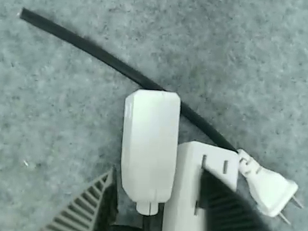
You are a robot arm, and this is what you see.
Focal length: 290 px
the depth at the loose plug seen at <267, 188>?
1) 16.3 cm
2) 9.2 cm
1

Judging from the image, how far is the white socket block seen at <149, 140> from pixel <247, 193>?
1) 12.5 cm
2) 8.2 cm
2

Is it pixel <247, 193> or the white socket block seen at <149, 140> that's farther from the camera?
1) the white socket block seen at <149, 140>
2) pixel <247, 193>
2

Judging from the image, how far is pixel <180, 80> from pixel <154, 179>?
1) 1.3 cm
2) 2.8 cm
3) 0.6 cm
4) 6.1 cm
4

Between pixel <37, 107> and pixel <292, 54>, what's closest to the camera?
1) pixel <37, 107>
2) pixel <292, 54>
1

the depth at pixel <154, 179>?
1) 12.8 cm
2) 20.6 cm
1

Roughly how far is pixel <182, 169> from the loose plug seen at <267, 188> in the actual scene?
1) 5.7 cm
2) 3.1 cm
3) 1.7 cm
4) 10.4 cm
1

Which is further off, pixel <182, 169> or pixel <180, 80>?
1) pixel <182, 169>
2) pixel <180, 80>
2

